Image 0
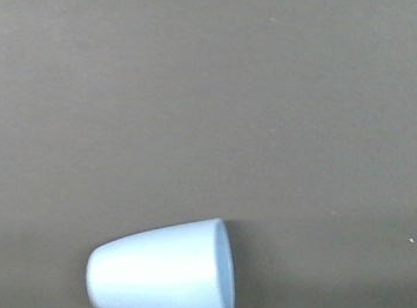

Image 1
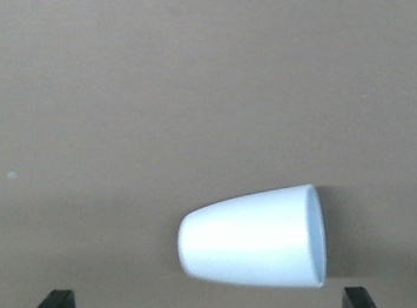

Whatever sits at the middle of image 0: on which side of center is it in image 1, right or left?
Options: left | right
right

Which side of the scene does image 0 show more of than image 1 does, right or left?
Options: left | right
right

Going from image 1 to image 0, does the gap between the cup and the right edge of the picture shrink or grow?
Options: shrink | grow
grow

